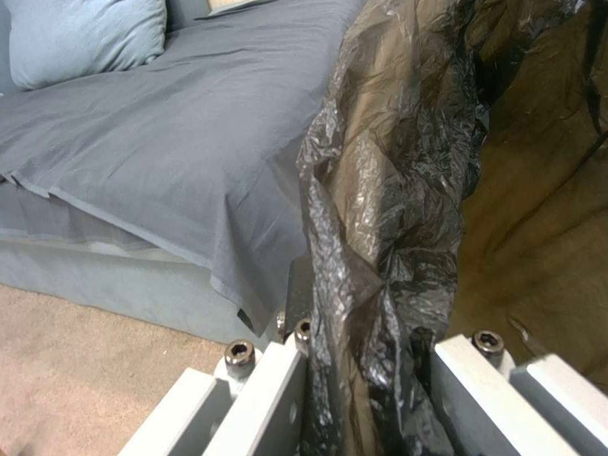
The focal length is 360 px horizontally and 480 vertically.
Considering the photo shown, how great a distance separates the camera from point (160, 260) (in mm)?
582

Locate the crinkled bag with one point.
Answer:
(395, 193)

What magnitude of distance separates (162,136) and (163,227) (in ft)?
0.479

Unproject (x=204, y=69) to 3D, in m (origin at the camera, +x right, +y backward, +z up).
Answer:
(-0.210, -0.759, 0.251)

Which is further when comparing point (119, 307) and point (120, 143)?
point (119, 307)

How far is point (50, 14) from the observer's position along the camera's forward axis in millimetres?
1008

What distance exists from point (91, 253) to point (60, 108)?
0.395 m

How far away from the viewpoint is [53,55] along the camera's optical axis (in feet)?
3.324

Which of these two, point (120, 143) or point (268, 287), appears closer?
point (268, 287)

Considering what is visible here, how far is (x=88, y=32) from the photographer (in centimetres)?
96.6

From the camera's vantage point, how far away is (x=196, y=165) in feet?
1.611

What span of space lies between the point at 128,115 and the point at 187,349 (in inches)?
14.01

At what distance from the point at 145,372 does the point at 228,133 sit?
38.6cm

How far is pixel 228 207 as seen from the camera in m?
0.460

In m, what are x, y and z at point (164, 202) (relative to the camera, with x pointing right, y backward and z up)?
(-0.190, -0.495, 0.025)

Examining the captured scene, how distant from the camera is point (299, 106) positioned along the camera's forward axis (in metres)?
0.582

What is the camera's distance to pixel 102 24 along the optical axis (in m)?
0.958

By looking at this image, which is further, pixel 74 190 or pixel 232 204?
pixel 74 190
